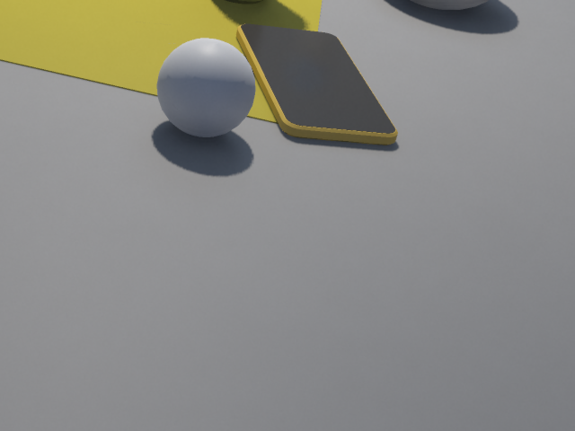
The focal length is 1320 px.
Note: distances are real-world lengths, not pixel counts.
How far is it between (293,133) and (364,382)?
0.778 feet

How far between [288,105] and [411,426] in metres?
0.293

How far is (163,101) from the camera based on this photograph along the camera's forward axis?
2.462 ft

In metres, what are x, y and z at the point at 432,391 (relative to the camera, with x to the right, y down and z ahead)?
(0.066, 0.080, 0.600)

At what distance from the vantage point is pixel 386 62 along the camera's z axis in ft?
3.070

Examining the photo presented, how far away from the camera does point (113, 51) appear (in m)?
0.847

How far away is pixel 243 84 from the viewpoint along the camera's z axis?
0.745 meters

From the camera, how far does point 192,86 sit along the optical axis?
73.5 cm

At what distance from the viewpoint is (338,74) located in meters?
0.873

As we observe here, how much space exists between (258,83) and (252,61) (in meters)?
0.021

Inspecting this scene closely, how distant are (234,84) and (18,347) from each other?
237 mm

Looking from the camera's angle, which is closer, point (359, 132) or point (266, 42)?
point (359, 132)

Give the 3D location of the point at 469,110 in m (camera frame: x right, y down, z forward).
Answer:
(0.123, -0.071, 0.892)

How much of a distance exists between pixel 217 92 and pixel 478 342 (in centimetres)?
20.8

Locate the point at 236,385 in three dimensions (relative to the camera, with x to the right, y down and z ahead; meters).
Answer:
(-0.022, 0.074, 0.572)

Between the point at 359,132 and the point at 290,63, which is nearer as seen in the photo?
the point at 359,132

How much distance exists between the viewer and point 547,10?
1.117 metres

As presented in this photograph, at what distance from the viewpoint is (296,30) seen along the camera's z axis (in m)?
0.925

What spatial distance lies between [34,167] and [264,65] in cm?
21.3

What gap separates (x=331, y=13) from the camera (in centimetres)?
99.7
